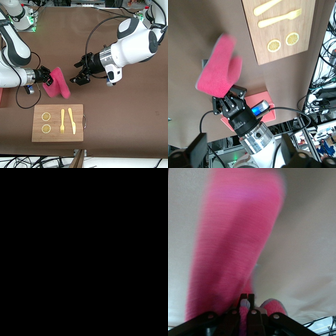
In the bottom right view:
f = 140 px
deeper of the cloth near column 235, row 238 and the point at column 201, row 191: point at column 201, row 191
the cloth near column 235, row 238 to the point at column 306, row 294 dist (inches): 18
dist the point at column 280, row 317 to the point at column 201, row 191 (inches): 9
